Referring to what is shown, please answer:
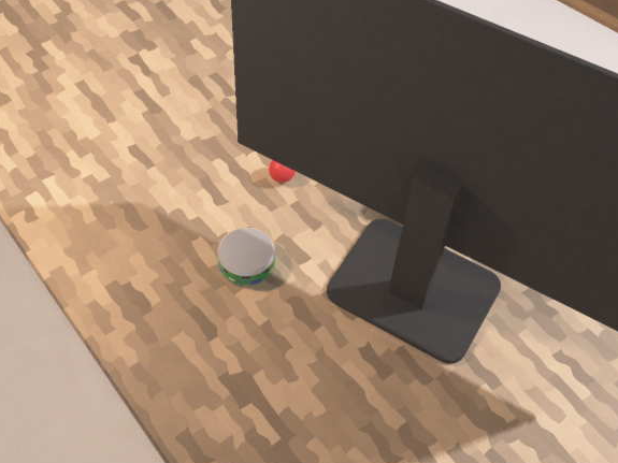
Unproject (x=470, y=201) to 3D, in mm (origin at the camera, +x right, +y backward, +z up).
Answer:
(196, -1051, 37)

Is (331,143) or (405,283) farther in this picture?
(405,283)

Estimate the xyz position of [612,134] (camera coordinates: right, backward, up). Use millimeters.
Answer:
(301, -859, 96)

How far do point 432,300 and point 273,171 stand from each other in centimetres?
31.9

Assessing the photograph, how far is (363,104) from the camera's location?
3.364 ft

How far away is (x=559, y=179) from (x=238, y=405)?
518 mm

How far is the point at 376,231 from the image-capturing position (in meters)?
1.318

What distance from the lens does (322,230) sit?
1327 millimetres

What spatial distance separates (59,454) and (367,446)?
1003mm

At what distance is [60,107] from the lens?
1449mm

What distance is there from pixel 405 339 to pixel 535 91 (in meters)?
0.464

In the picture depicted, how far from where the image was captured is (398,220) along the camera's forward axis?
45.72 inches

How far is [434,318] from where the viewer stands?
4.058 ft

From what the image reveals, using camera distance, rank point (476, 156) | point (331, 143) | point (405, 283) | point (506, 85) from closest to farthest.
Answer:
1. point (506, 85)
2. point (476, 156)
3. point (331, 143)
4. point (405, 283)

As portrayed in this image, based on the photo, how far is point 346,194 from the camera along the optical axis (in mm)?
1182

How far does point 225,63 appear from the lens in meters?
1.520
